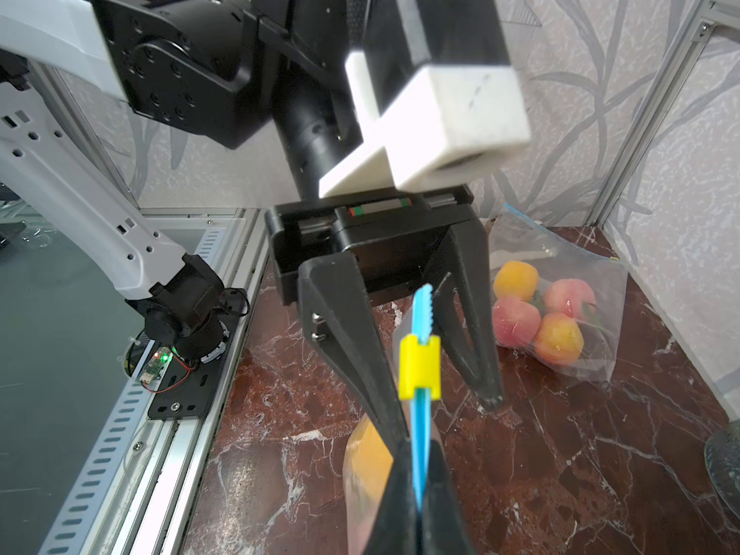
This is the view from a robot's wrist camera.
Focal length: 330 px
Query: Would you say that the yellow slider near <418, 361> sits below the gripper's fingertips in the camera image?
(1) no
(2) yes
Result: 1
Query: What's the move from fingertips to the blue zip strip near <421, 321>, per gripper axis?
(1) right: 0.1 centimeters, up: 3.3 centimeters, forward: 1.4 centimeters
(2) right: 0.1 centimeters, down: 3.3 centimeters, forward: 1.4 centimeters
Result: 1
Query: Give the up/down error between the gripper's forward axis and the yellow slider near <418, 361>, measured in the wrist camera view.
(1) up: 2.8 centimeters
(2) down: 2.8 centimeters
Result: 1
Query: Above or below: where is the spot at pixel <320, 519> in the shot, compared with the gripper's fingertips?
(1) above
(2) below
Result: 2
